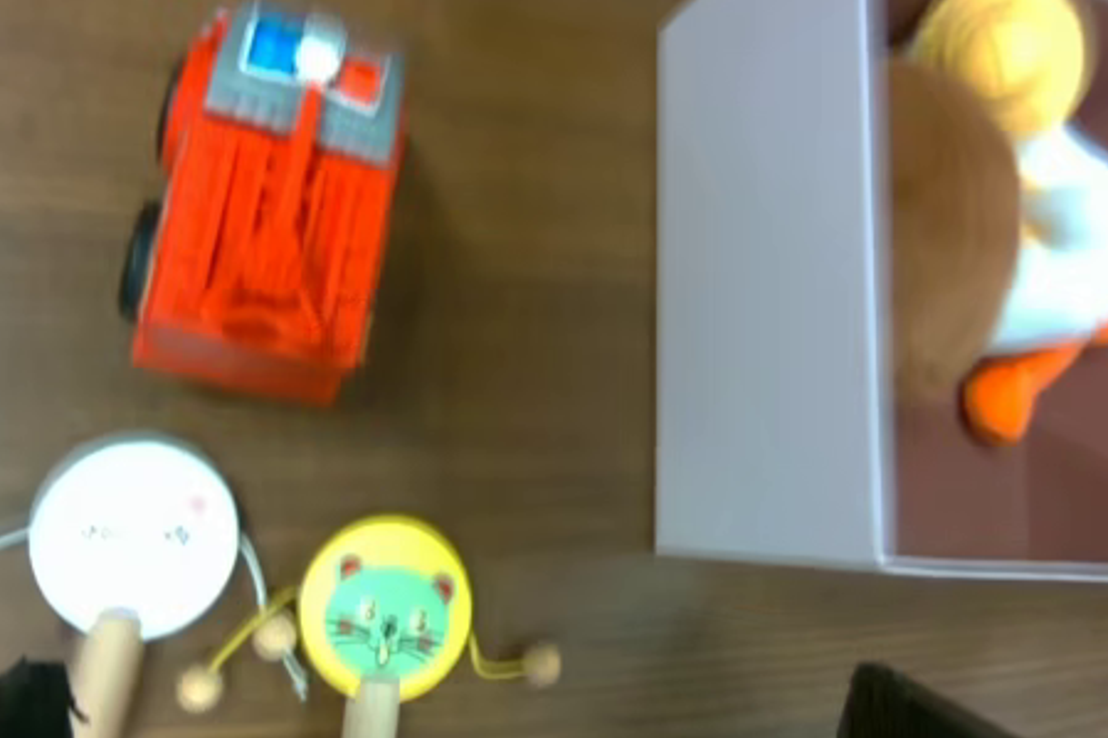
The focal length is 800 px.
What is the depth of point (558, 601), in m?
0.253
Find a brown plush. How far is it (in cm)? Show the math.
Location: (948, 154)
Edge pixels: (952, 81), (958, 382)
Apparent span = √((958 − 952)² + (382 − 81)²) = 301 px
Real span ≈ 8.5 cm
Distance = focal length × real span / apparent span = 800 × 8.5 / 301 = 22.6 cm
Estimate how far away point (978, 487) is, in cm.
32.4
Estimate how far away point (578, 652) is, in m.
0.254
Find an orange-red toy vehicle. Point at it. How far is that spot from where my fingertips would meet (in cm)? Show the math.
Where the fingertips would meet: pixel (452, 703), depth ≈ 9.5 cm
Orange-red toy vehicle: pixel (252, 265), depth ≈ 15.9 cm
Ahead = object depth − fingertip depth = 15.9 − 9.5 = 6.4 cm
Right of the fingertips ≈ -4.0 cm
Down from the fingertips ≈ -6.4 cm
Total distance = √(ahead² + right² + down²) = √(6.4² + (-4.0)² + (-6.4)²) = 9.9 cm
